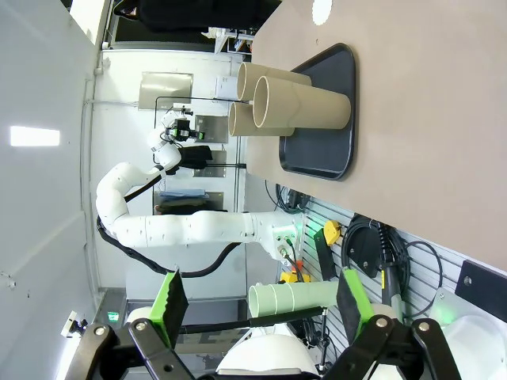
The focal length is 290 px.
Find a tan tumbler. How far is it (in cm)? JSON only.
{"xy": [283, 103], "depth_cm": 43.1}
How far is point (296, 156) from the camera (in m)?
0.698
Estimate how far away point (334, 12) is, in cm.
49.9
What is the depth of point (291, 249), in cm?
100.0
